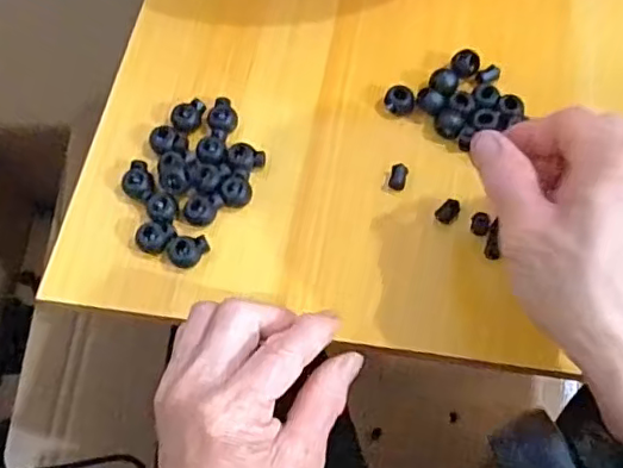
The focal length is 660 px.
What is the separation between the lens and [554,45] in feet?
1.39

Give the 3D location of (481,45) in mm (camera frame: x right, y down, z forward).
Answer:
(111, -122, 429)

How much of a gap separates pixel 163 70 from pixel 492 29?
0.21 meters

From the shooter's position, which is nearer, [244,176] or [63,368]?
[244,176]

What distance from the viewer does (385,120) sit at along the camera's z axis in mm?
403

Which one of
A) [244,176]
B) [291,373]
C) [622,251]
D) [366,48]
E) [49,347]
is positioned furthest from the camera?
[49,347]

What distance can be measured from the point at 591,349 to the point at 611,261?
0.04 meters

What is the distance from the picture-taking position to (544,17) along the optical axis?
43.7cm

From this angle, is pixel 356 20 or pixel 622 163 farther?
pixel 356 20

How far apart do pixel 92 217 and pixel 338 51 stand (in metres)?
0.18

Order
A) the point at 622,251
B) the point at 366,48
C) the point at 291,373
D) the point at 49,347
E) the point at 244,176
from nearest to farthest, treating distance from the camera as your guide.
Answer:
the point at 622,251
the point at 291,373
the point at 244,176
the point at 366,48
the point at 49,347

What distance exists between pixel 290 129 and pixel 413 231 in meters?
0.10

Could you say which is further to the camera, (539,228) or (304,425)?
(304,425)

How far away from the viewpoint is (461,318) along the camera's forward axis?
34.4 cm

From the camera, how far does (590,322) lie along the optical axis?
24.6cm

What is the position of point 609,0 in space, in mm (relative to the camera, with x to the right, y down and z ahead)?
(199, -156, 435)

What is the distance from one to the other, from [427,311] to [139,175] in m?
0.18

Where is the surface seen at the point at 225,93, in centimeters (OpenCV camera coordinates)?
(-5.3, -8.7, 42.4)

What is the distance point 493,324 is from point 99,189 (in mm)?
237

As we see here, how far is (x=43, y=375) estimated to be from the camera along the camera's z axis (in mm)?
615

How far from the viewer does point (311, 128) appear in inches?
16.04

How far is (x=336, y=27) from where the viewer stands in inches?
17.42

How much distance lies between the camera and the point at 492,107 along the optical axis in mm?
389
